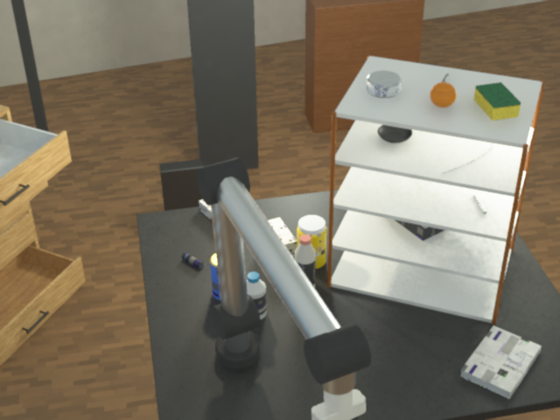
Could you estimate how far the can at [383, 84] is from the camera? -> 2.12 m
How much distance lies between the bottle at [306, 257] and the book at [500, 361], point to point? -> 0.55 m
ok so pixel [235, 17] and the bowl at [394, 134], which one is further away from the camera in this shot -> pixel [235, 17]
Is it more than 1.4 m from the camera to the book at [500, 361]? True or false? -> true
